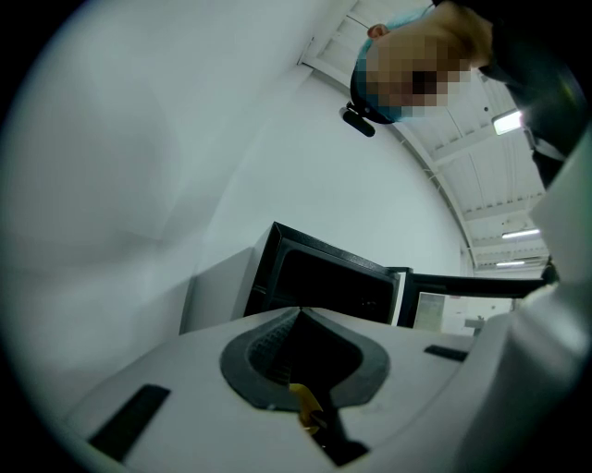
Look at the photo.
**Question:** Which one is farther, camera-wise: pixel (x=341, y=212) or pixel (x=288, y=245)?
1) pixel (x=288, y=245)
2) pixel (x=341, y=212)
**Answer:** 2) pixel (x=341, y=212)

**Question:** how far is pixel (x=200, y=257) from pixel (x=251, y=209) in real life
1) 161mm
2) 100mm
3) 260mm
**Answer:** 3) 260mm

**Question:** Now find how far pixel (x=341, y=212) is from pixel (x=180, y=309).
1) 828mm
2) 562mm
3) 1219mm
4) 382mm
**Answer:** 1) 828mm

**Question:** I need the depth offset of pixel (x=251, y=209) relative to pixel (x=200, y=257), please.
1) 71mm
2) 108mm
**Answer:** 2) 108mm

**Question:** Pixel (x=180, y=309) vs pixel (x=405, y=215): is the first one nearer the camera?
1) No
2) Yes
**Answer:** 2) Yes

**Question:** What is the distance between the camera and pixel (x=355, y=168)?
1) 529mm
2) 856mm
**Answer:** 2) 856mm

